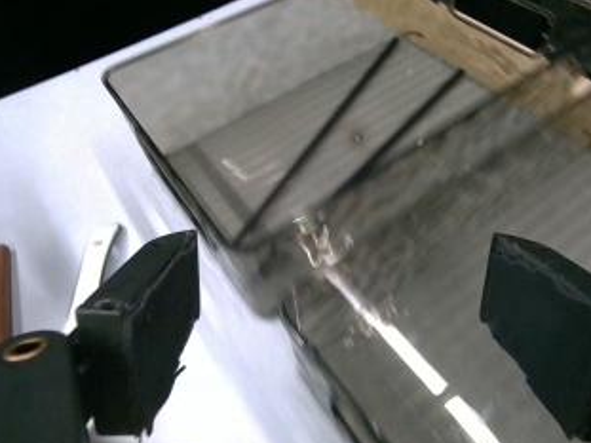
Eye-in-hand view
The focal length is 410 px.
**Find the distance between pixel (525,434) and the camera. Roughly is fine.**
18 centimeters from the camera.

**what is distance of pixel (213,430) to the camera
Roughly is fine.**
That's 20 centimeters.

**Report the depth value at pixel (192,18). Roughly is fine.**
About 43 centimeters from the camera.

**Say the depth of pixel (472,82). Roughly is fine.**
32 centimeters from the camera.

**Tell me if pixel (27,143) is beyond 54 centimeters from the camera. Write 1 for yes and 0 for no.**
0

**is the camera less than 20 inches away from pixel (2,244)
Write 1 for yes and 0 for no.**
1

